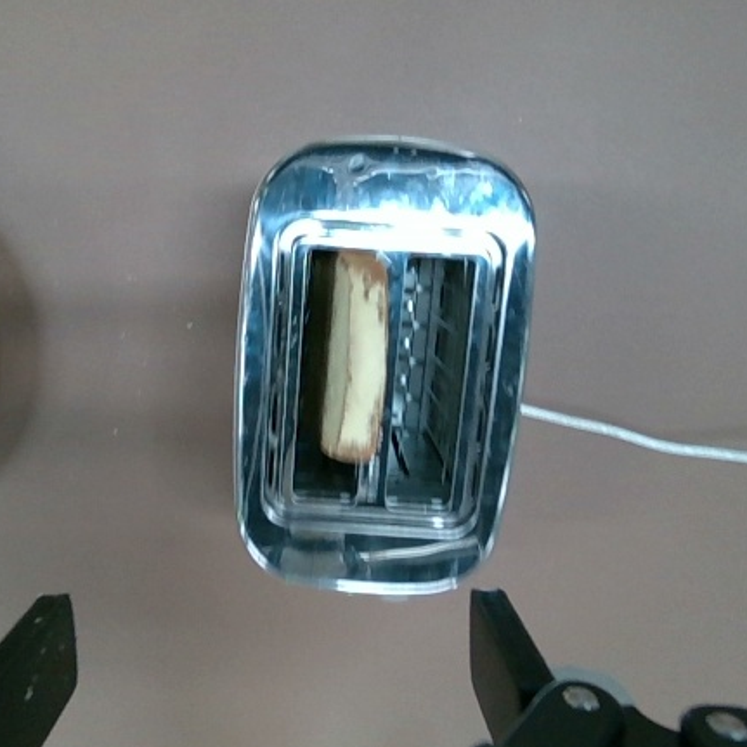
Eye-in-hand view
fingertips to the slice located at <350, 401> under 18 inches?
Yes.
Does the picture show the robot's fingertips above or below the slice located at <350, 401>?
Below.
